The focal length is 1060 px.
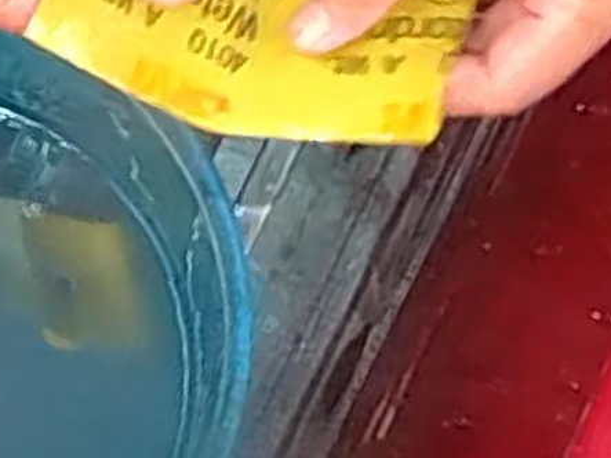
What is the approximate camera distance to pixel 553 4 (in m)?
0.318

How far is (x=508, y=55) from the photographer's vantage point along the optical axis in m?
0.324

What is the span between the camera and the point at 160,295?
19.73 inches

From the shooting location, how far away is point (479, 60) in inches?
12.99

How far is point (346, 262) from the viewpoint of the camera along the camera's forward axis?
0.816 meters

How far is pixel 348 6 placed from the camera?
33.1cm

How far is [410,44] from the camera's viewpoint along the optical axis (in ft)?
1.134

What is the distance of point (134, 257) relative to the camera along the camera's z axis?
0.502 meters
